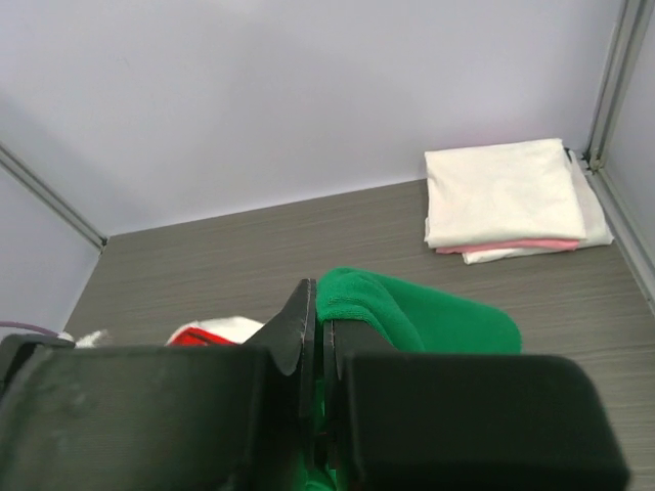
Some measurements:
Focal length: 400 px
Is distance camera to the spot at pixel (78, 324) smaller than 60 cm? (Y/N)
N
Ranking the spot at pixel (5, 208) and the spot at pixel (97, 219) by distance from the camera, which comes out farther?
the spot at pixel (97, 219)
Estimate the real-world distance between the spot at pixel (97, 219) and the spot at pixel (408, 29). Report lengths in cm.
about 86.8 cm
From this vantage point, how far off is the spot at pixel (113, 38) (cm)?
about 66.6 cm
